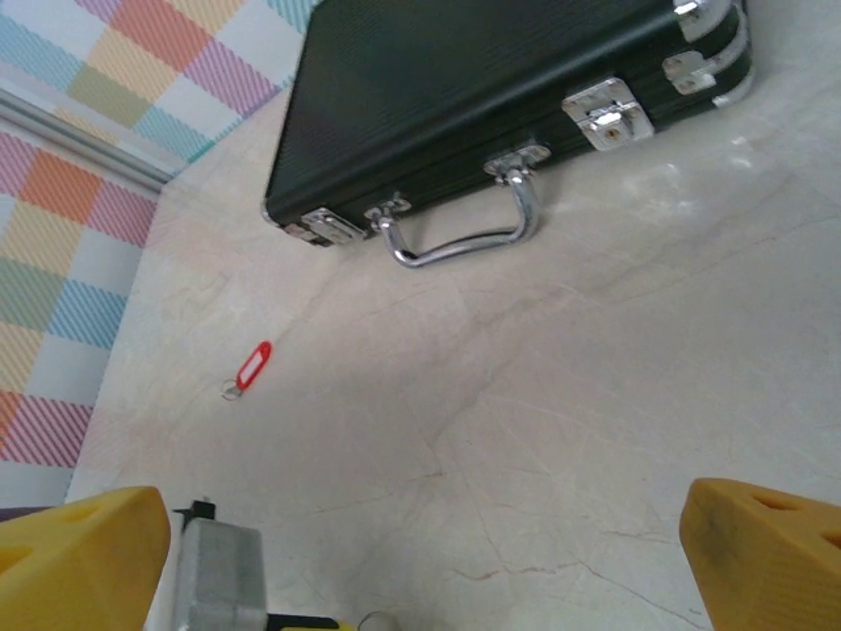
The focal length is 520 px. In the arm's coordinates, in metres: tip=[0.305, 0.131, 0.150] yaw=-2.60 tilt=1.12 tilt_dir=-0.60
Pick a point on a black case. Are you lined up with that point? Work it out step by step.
Black case: at (500, 92)
Going straight down, the gripper lands at: (676, 551)
Offset right in the image: about -0.010 m
Offset up in the image: about 0.188 m
Image right, in the arm's axes = (cos(yaw), sin(yaw)) = (cos(-2.60), sin(-2.60)) = (-0.857, -0.516)
Image up, in the arm's axes = (-sin(yaw), cos(yaw)) = (0.516, -0.857)
Move = offset right * image right + offset up * image up = -0.010 * (-0.857, -0.516) + 0.188 * (0.516, -0.857) = (0.106, -0.156) m
Target = tip + move = (0.305, 0.131) + (0.106, -0.156) = (0.411, -0.025) m
Distance to move = sqrt(0.106^2 + (-0.156)^2) = 0.189 m
Lined up (within 0.02 m)? 0.189 >= 0.02, so no
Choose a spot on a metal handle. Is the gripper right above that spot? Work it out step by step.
Metal handle: at (463, 245)
Going straight down, the gripper lands at: (676, 551)
Offset right in the image: about -0.075 m
Offset up in the image: about 0.164 m
Image right, in the arm's axes = (cos(yaw), sin(yaw)) = (cos(-2.60), sin(-2.60)) = (-0.857, -0.516)
Image up, in the arm's axes = (-sin(yaw), cos(yaw)) = (0.516, -0.857)
Move = offset right * image right + offset up * image up = -0.075 * (-0.857, -0.516) + 0.164 * (0.516, -0.857) = (0.149, -0.102) m
Target = tip + move = (0.305, 0.131) + (0.149, -0.102) = (0.454, 0.029) m
Distance to move = sqrt(0.149^2 + (-0.102)^2) = 0.181 m
Lined up (within 0.02 m)? 0.181 >= 0.02, so no
